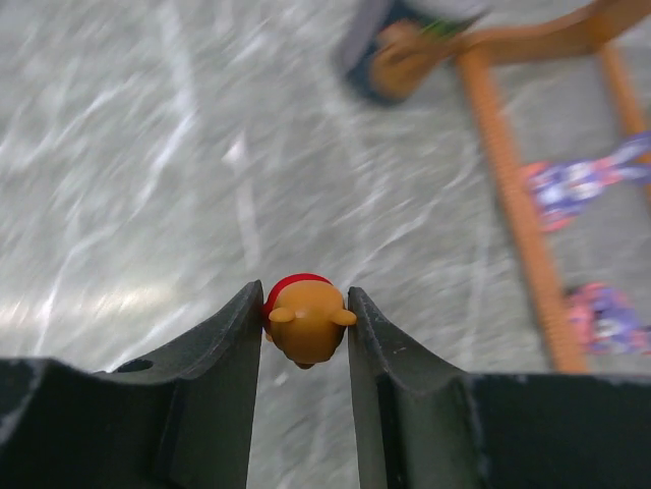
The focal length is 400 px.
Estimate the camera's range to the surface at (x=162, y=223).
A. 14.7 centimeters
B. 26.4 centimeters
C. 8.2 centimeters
B
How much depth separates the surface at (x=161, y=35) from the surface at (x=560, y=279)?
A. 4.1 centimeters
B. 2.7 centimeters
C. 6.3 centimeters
C
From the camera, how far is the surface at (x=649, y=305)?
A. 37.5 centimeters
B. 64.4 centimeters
A
